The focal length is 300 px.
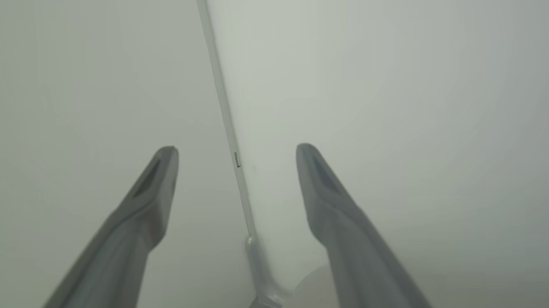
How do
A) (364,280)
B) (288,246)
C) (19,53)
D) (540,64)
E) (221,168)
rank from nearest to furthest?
1. (364,280)
2. (19,53)
3. (540,64)
4. (221,168)
5. (288,246)

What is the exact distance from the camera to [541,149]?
482 mm

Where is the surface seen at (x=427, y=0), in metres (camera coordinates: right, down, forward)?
(0.246, -0.249, 0.480)

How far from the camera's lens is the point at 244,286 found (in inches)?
31.86

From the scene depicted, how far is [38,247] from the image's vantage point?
37.3cm

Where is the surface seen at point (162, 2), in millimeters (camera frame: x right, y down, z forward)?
(-216, -293, 541)

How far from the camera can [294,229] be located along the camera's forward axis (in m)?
0.774

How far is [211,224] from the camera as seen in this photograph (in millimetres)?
686

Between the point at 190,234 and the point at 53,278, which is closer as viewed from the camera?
the point at 53,278

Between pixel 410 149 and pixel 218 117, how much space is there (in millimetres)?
412

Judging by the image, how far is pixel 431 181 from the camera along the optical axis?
57.8cm

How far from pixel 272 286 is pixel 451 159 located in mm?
584

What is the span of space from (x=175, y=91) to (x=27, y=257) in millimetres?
362

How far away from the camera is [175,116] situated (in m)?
0.581

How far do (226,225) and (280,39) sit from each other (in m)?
0.450

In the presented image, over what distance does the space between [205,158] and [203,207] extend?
108 millimetres

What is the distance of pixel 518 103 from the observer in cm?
47.5

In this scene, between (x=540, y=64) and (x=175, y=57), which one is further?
(x=175, y=57)

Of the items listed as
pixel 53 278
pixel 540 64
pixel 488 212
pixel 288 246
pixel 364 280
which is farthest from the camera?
pixel 288 246

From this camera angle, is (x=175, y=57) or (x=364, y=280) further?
(x=175, y=57)

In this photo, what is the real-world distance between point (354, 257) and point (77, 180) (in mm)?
464

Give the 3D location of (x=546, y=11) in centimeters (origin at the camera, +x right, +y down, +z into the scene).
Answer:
(38.5, -20.2, 42.2)

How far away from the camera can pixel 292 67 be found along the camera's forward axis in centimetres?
62.2
